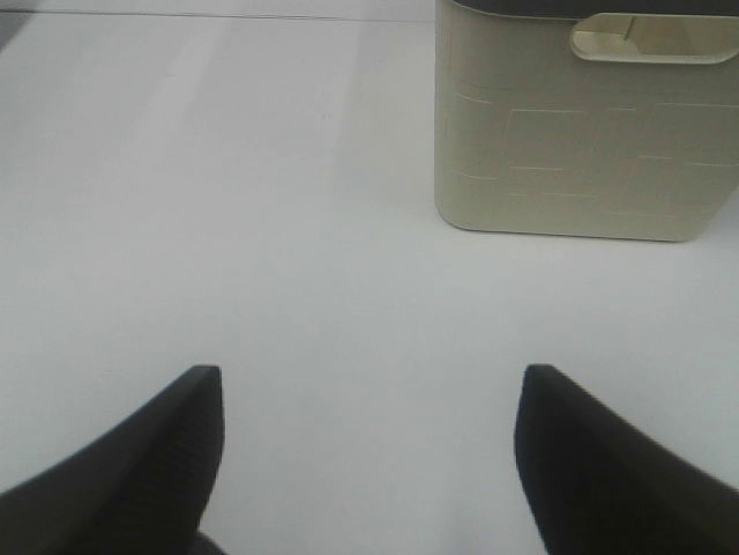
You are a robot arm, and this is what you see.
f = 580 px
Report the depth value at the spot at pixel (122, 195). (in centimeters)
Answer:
around 49.4 cm
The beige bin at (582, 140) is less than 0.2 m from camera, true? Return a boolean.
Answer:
false
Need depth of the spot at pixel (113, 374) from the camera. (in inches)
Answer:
around 15.4 in
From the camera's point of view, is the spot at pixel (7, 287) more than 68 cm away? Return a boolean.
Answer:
false
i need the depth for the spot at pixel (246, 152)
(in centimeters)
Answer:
around 52.9 cm
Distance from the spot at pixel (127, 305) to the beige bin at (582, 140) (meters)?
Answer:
around 0.336 m
